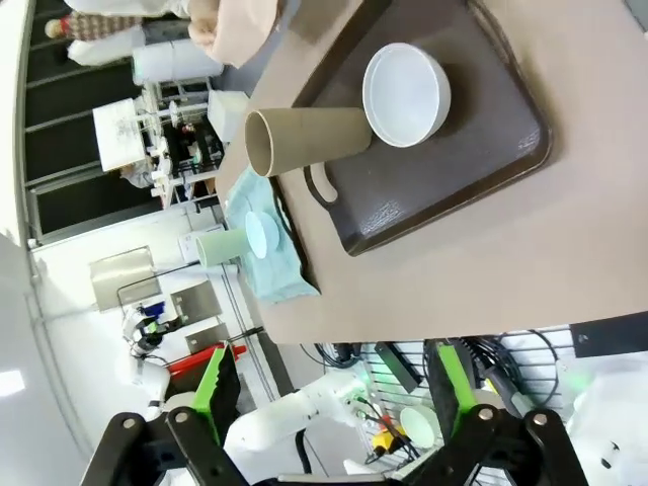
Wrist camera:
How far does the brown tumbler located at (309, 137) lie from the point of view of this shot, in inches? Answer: 16.6 inches
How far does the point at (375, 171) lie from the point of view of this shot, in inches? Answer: 21.8 inches
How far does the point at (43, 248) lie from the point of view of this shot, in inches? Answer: 126.0 inches
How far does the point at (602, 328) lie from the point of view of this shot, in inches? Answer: 14.9 inches
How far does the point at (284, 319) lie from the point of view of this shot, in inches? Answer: 43.4 inches
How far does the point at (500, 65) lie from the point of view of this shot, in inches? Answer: 12.1 inches
